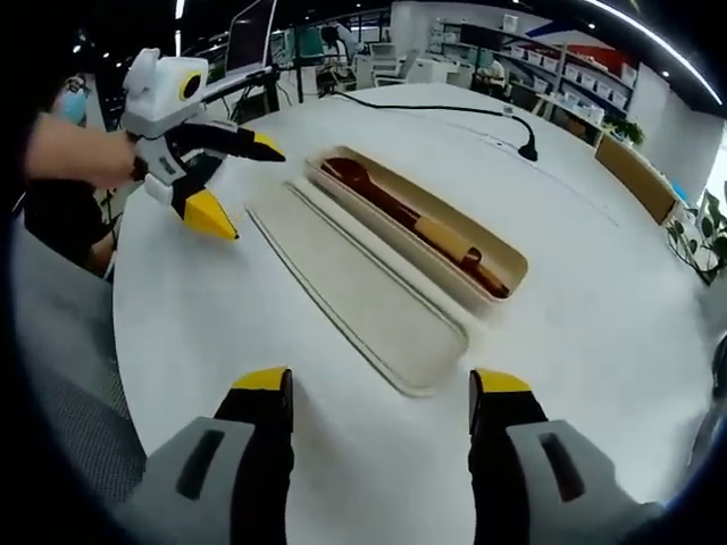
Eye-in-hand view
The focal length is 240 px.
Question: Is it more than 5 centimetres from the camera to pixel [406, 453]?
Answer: yes

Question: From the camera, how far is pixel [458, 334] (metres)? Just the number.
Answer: 0.143

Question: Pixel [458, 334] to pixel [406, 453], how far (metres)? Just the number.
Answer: 0.081

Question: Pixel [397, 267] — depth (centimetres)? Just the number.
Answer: 17.6

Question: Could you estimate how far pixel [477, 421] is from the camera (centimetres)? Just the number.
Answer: 6.9

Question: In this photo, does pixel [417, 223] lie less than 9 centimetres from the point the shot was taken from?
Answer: no

